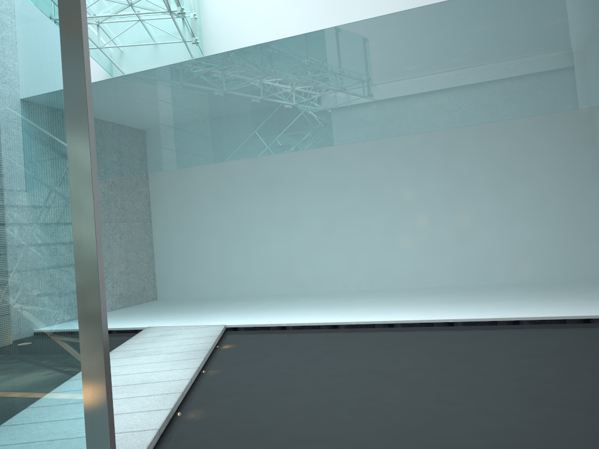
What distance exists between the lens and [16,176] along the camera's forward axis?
73.2 inches

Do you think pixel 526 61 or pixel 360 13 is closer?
pixel 526 61

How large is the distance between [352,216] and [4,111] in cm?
539

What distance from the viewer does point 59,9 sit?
1804 millimetres

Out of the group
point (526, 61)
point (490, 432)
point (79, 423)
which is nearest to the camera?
point (79, 423)

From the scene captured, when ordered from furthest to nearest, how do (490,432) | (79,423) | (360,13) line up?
(360,13) → (490,432) → (79,423)

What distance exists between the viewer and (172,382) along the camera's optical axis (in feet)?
10.0

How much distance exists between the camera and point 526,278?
6.19 meters

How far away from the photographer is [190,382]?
306 centimetres

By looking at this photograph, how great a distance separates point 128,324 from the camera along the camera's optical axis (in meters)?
5.60

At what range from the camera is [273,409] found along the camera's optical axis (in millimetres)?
2596

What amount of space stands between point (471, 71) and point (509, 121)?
232 cm

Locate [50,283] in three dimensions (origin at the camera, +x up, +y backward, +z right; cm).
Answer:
(-27, -179, -86)

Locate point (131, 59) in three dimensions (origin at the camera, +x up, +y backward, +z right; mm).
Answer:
(1543, -5454, -1769)

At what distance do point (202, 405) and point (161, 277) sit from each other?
5455mm

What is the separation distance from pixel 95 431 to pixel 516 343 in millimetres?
2799

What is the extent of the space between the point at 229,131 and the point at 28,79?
10.5 feet

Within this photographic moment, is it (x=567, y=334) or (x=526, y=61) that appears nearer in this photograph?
(x=567, y=334)

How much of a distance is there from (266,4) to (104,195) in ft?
12.1

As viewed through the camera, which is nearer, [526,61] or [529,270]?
[526,61]

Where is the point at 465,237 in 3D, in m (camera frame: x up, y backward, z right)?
(-0.38, -6.44, 2.07)

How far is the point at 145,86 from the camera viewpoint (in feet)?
17.7

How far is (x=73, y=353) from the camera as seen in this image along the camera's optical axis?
175cm
